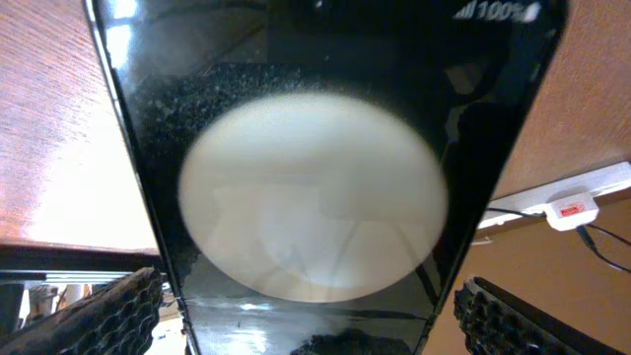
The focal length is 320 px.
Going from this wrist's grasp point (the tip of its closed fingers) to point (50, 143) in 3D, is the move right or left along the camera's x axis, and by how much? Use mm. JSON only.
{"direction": "left", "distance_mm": 139}

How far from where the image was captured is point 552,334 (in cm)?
6.3

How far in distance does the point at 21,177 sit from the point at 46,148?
40 millimetres

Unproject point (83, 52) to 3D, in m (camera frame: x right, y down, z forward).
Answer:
(-0.091, -0.049, 0.124)

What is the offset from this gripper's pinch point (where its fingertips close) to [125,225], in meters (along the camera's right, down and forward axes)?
(-0.170, 0.009, 0.191)

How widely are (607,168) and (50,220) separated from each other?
606mm

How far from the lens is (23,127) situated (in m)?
0.153

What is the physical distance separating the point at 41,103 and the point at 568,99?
32.5 cm

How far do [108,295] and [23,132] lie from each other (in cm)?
13.5

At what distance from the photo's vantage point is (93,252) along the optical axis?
331 mm

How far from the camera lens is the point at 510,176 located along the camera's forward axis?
37.3cm

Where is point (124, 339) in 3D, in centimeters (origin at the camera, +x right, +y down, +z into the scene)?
(-4.8, 4.1, 8.0)

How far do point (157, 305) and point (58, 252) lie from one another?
296mm

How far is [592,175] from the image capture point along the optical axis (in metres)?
0.412

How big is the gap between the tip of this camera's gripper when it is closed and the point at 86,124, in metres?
0.145

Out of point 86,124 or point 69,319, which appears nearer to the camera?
point 69,319

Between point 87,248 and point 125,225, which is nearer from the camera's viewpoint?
point 125,225

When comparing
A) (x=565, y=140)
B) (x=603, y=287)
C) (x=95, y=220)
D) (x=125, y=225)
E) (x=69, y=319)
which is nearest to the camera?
(x=69, y=319)

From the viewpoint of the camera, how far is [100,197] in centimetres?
23.1

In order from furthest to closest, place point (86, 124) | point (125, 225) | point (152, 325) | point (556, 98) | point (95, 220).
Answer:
point (125, 225), point (95, 220), point (556, 98), point (86, 124), point (152, 325)

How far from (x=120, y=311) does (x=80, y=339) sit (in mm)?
12

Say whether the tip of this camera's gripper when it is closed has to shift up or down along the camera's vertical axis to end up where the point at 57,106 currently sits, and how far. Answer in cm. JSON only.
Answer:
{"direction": "up", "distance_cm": 6.6}

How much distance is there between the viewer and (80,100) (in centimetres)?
14.5

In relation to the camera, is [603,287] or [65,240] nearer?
[65,240]

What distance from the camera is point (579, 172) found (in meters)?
0.412

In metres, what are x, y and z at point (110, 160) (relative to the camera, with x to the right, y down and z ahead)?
(-0.124, -0.011, 0.191)

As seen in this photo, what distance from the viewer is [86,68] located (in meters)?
0.131
